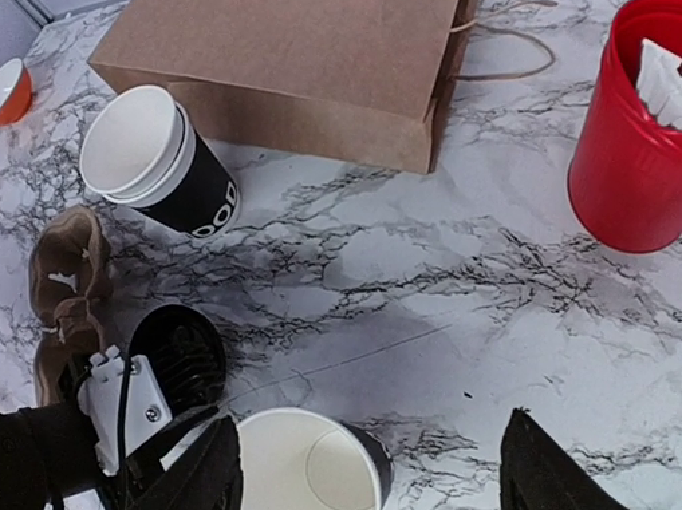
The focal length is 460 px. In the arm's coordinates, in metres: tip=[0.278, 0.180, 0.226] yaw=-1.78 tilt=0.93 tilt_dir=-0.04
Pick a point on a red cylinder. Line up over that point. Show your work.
Red cylinder: pixel (642, 178)
Where the gripper would land: (440, 425)
Error right in the picture ≈ 0.128 m
Error up in the picture ≈ 0.114 m
Picture right, in the arm's axes = (cos(yaw), sin(yaw)) = (cos(-1.78), sin(-1.78)) = (-0.208, -0.978)
Picture up, in the arm's axes = (-sin(yaw), cos(yaw)) = (0.978, -0.208)
Move = error right × picture right + error up × picture up = 0.128 × (-0.208, -0.978) + 0.114 × (0.978, -0.208) = (0.085, -0.149) m
New position = tip + move = (0.278, 0.180) + (0.085, -0.149) = (0.363, 0.031) m
Distance to move = √(0.085² + (-0.149)²) = 0.172 m
Lined up before moving (within 0.02 m)? 0.172 ≥ 0.02, so no
